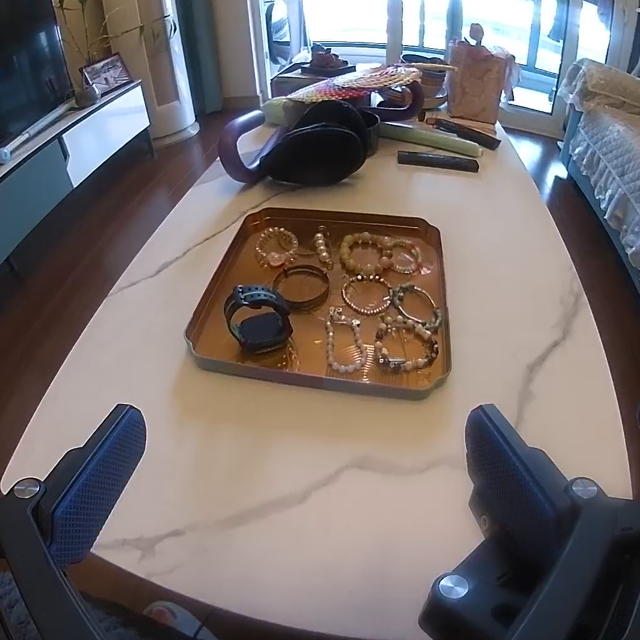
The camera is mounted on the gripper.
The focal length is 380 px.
[request] Seen in the photo, is the purple handle positioned left or right of the remote? Return JSON.
[reply] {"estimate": "left"}
[request] The copper tray located at x=211, y=309 is where the remote needs to go. Does it have to move closer to the camera or farther from the camera? Return JSON.
[reply] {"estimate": "closer"}
[request] The copper tray located at x=211, y=309 doesn't move. Which way, right or left, does the remote need to travel in the image to reach it? Return JSON.
[reply] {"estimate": "left"}
